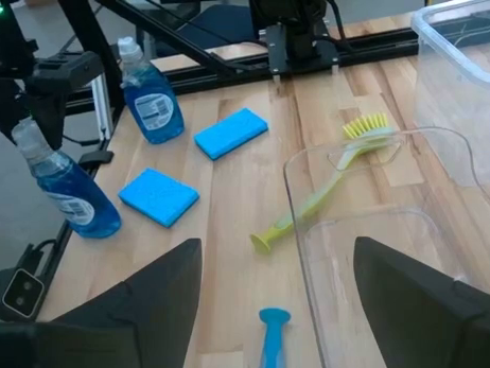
> fingers to the blue sponge at pixel (156,194) how far
Around 15.2 inches to the blue sponge at pixel (156,194).
> distance left right from fingers to the bottle at pixel (66,184)?
Around 8.6 inches to the left.
> Along the approach axis, how far is the bottle at pixel (66,184) ahead of the jaws?
10.6 inches along the approach axis.
